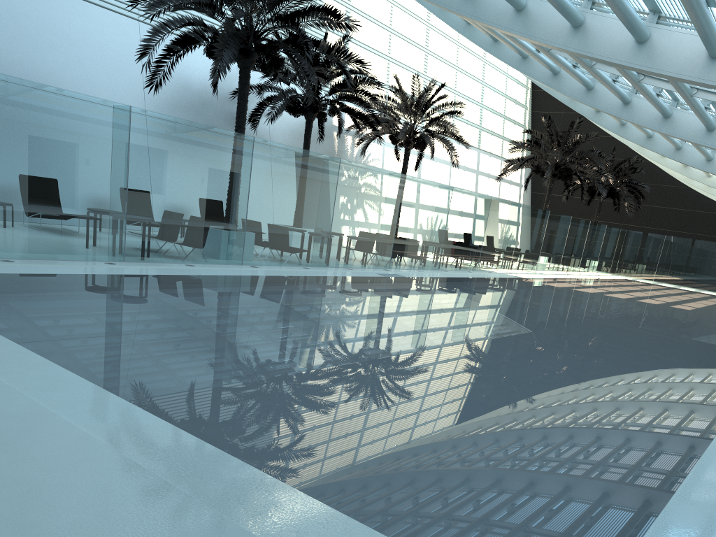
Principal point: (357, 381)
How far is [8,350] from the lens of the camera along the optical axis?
17.1ft

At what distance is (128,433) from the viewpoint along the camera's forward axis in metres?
3.91

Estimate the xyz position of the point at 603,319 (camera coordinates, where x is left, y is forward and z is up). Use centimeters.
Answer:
(-562, 1394, 142)

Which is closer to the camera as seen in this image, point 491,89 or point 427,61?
point 427,61

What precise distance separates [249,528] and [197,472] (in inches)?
27.0

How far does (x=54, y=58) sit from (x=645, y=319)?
16351 mm

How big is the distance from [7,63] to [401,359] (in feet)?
45.3

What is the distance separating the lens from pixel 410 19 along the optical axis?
28.0 m

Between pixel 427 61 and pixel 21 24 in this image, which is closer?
pixel 21 24

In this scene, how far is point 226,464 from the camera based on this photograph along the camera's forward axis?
371cm

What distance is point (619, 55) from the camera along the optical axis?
828 centimetres

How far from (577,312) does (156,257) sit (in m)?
9.66

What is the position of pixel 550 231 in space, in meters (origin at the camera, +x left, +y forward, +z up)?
(-8.42, 26.65, 6.60)

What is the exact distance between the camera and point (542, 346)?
939cm

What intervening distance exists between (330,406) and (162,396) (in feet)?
4.39

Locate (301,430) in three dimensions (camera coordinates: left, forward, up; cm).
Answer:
(42, 447, -35)

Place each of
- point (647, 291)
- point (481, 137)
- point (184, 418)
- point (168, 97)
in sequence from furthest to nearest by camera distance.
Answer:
point (481, 137)
point (647, 291)
point (168, 97)
point (184, 418)

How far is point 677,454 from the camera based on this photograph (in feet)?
17.2

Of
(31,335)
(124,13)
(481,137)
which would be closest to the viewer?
(31,335)

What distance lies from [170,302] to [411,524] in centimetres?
606

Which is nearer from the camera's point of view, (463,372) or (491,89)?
(463,372)

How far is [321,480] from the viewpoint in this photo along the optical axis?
3723 mm

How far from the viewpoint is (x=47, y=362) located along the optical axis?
5.09 m
